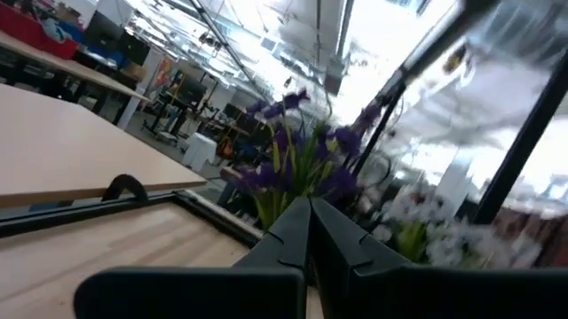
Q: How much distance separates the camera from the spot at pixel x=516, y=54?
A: 87.7in.
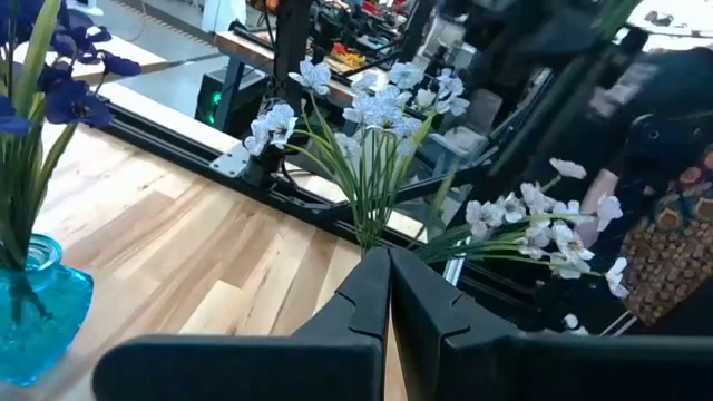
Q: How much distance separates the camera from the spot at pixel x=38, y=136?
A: 9.1in.
